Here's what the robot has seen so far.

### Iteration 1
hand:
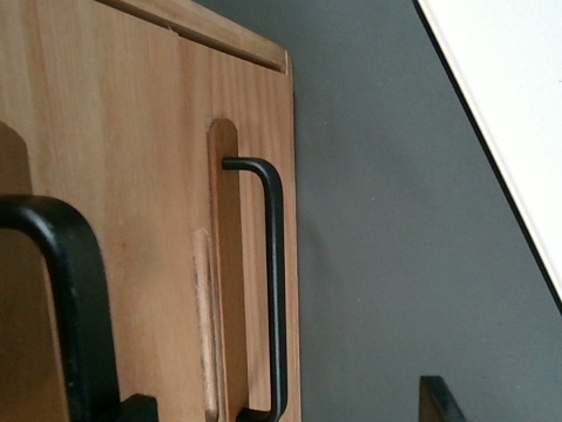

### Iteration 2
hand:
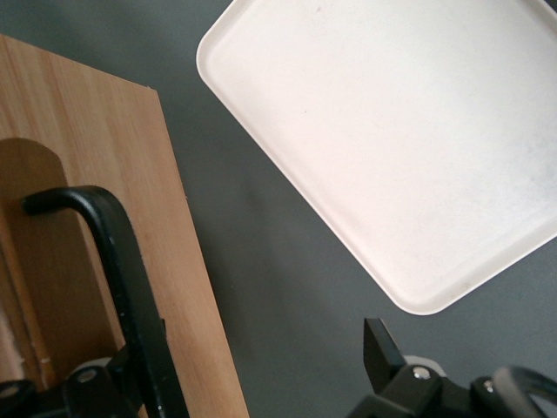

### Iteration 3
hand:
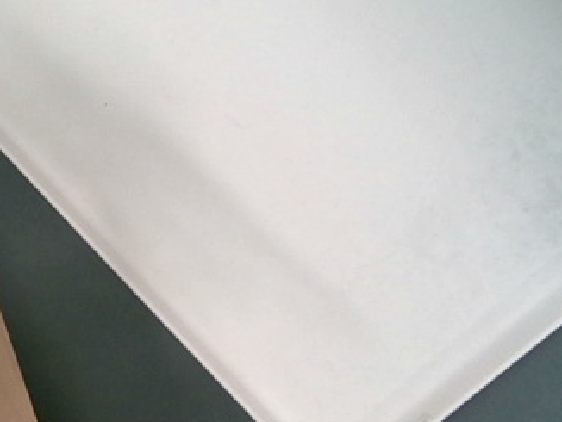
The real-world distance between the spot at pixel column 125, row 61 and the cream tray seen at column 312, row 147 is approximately 11.3 centimeters.
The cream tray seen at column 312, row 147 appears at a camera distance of 35.5 centimeters.
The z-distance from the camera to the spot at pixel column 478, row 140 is 34.6 centimeters.
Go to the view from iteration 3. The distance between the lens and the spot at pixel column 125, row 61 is 36.3 centimeters.
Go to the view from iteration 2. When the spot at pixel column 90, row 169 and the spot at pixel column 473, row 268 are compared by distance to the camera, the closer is the spot at pixel column 90, row 169.
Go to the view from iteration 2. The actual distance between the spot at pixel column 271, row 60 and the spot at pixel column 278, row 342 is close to 32.4 centimeters.
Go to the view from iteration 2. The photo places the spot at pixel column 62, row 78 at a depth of 17.3 centimeters.
